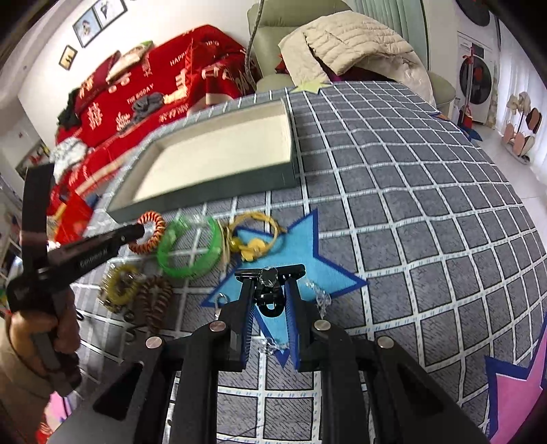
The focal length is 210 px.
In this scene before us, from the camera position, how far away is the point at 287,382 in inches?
4.70

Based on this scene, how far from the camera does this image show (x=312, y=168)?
23.5 cm

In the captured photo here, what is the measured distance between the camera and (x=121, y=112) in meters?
1.296

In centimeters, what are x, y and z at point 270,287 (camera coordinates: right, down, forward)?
(0.1, 2.9, 11.1)

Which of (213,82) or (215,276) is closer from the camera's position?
(215,276)

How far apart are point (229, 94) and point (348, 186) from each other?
91.2 cm

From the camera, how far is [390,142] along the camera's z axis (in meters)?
0.233

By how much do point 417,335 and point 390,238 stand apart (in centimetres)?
8.6

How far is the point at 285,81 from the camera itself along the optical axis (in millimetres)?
649

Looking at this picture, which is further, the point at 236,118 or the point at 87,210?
the point at 87,210

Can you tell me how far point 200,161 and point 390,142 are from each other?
0.285 metres

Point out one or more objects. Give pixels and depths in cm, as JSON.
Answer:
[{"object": "black clip", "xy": [270, 297], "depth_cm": 10.8}]

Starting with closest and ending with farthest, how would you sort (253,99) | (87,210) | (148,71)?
(253,99) → (87,210) → (148,71)

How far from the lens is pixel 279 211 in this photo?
20.9 cm

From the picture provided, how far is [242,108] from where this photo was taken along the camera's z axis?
1.105 feet

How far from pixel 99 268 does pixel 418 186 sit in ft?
1.426

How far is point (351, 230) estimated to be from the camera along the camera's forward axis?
176mm

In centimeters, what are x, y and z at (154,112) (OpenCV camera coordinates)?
(-75.7, -81.5, 109.0)
